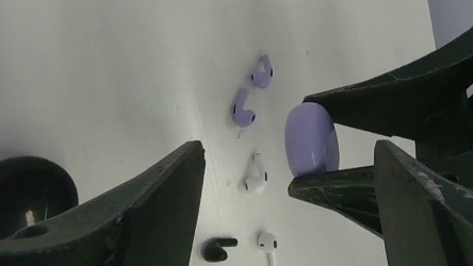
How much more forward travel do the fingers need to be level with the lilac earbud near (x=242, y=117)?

about 10.9 cm

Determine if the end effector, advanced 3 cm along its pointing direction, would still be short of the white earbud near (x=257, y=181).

yes

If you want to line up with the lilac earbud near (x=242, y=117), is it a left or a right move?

left

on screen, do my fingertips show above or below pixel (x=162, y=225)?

above

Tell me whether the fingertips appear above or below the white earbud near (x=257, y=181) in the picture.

above

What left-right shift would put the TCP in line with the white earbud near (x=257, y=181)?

left: 2.5 cm

